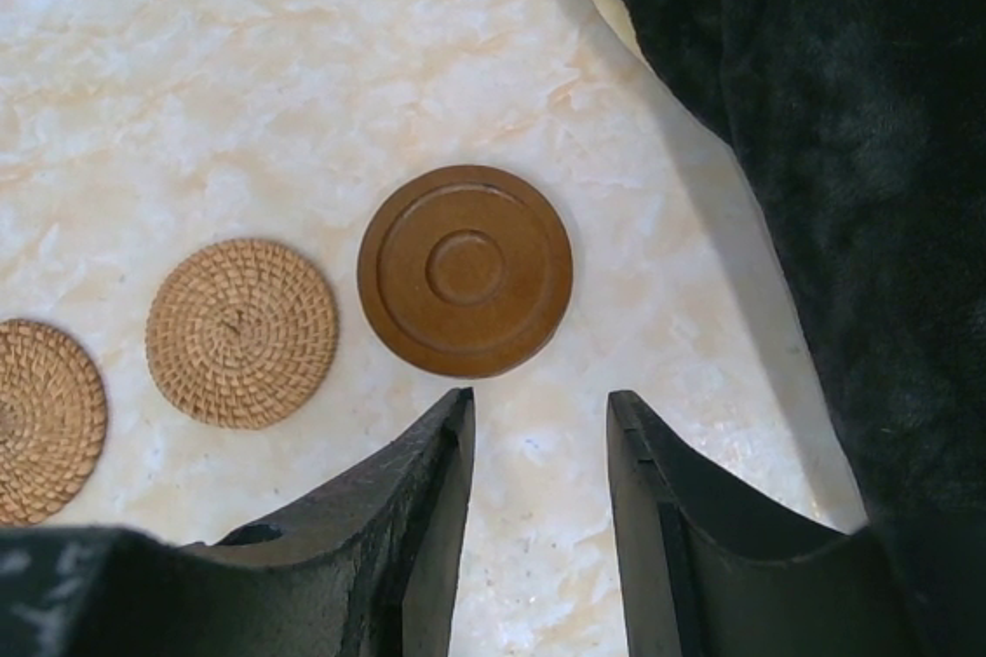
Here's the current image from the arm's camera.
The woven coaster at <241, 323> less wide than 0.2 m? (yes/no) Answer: Yes
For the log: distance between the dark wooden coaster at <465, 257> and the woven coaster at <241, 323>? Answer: Approximately 0.12 m.
